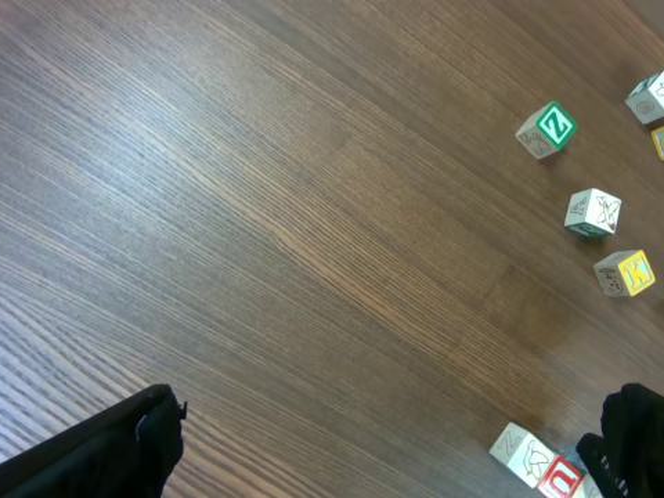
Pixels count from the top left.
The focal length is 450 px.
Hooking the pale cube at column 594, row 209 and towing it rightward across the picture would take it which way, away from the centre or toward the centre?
Away from the centre
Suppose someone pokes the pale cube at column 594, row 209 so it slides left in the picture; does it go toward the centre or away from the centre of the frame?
Toward the centre
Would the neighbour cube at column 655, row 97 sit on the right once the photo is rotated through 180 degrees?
No
